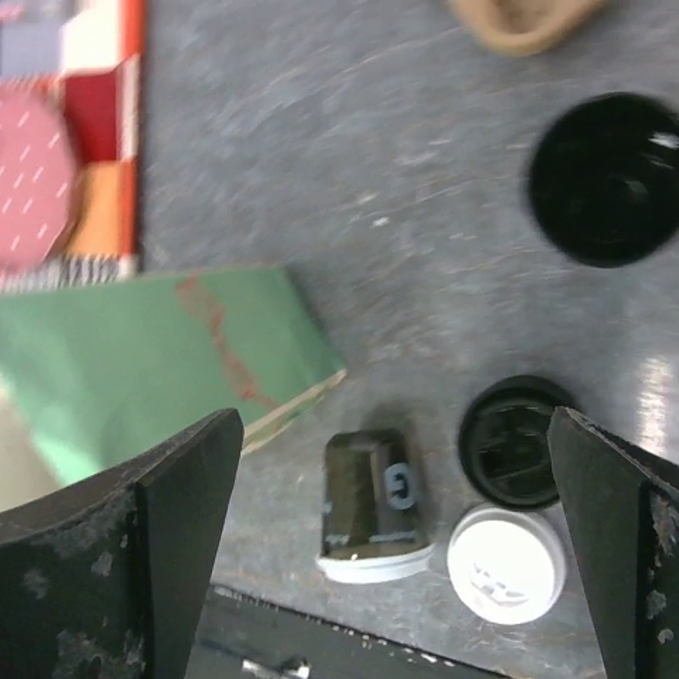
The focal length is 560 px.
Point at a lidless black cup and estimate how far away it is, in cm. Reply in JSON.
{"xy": [613, 176], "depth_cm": 36.1}
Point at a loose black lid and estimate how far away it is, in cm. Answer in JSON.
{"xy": [515, 442], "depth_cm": 36.9}
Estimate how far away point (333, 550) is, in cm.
38.6
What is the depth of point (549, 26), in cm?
34.5
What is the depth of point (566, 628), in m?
0.418
